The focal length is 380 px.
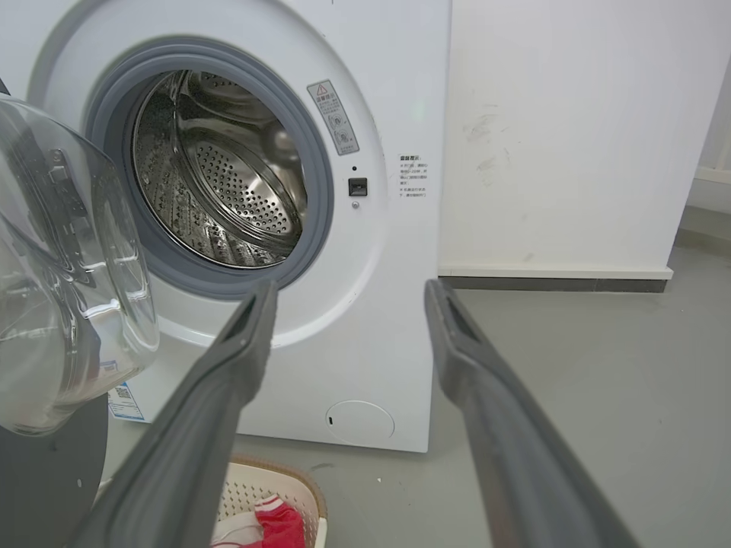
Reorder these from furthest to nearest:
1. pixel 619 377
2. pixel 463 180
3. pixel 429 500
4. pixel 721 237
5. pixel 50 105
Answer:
pixel 721 237 → pixel 463 180 → pixel 619 377 → pixel 429 500 → pixel 50 105

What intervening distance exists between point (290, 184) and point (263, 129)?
5.02 inches

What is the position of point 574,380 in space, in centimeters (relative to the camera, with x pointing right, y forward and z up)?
(44.2, 81.2, -22.7)

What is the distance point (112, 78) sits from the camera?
16.59 inches

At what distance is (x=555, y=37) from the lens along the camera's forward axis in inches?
32.29

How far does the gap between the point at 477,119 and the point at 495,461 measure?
0.969 meters

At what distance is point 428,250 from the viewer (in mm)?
457

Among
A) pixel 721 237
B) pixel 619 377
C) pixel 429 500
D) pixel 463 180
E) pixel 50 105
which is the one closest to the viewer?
pixel 50 105

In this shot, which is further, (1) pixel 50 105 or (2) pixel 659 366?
(2) pixel 659 366

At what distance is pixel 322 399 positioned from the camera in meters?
0.607

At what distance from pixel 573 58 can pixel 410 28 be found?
2.247 feet

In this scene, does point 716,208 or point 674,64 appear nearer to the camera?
point 674,64

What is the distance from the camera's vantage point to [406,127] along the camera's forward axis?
39.4 centimetres

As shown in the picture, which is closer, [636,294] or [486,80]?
[486,80]

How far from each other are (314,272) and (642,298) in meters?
1.012

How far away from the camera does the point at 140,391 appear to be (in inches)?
25.79

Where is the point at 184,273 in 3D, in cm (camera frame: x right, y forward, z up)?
(-27.5, 55.0, 0.0)

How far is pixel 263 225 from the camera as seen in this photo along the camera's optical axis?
87.7cm

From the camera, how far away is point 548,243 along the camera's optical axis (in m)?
1.044

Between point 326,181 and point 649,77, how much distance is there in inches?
33.57

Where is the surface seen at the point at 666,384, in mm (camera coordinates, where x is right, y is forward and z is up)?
(623, 789, -230)

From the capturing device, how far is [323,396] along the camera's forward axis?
1.978ft

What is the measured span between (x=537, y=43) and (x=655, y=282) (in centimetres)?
72.6
